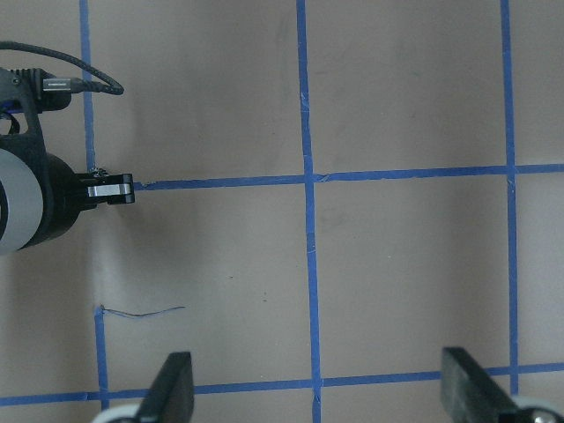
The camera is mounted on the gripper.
Depth of pixel (x=207, y=293) from the viewer? Answer in centimetres. In camera coordinates, pixel (x=207, y=293) has a depth of 47.9 cm.
If I'm looking through this camera, how far away is pixel (x=465, y=13)? Answer in centimetres. Pixel (x=465, y=13) sits 46.9 cm from the camera.
Measure how far pixel (x=282, y=273) and pixel (x=378, y=204) are from each other. Answer in centimetres. The distance separating pixel (x=282, y=273) and pixel (x=378, y=204) is roughly 13.8 cm.
Estimate how far pixel (x=518, y=402) lies from pixel (x=461, y=55) in the physical scene. Answer in centimetres. The direct distance between pixel (x=461, y=55) and pixel (x=518, y=402) works out to 42.4 cm.
